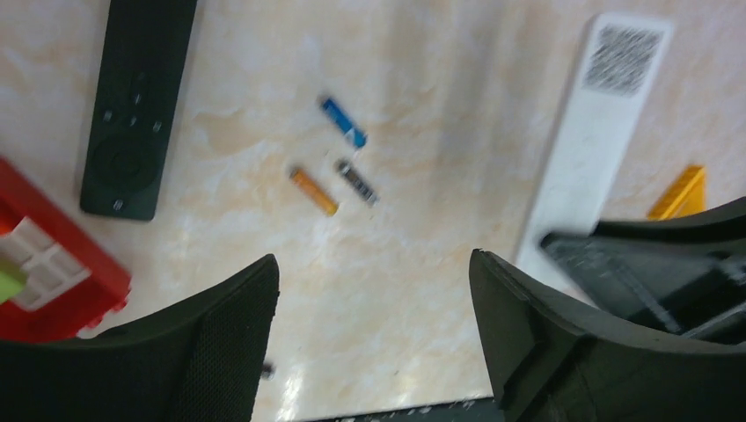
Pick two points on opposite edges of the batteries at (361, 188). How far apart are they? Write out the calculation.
Real size: about 4.4 cm
Edges: (339, 161), (374, 203)
Apparent size = sqrt((374 - 339)^2 + (203 - 161)^2) = 55 px
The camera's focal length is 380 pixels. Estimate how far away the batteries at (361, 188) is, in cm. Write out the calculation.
Depth = focal length * real size / apparent size = 380 * 4.4 / 55 = 30.4 cm
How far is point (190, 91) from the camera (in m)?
0.231
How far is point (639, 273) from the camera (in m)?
0.209
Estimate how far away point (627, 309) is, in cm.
21.6
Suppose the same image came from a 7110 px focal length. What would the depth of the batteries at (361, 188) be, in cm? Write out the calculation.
Depth = focal length * real size / apparent size = 7110 * 4.4 / 55 = 568.8 cm
